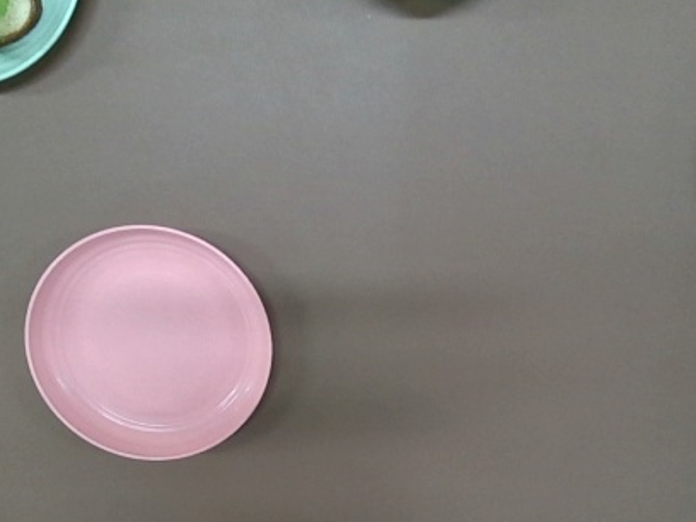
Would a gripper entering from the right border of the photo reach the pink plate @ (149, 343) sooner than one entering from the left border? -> No.
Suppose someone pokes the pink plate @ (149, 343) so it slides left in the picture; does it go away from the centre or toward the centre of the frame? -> Away from the centre.
